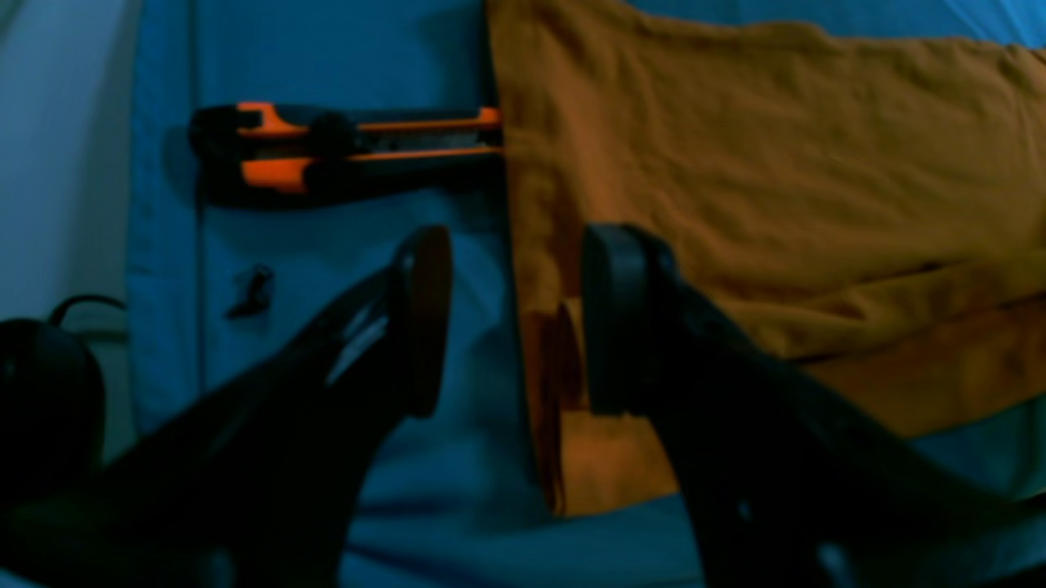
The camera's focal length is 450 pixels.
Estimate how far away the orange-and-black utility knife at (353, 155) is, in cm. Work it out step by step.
Actual span ≈ 13.2 cm
Endpoints: (197, 155), (500, 155)
Span in the image = 500 − 197 = 303 px
Depth = focal length × actual span ÷ span in the image = 450 × 13.2 ÷ 303 = 19.6 cm
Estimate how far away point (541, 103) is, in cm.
21.4
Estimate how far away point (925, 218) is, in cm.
24.7
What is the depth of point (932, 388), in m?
0.235
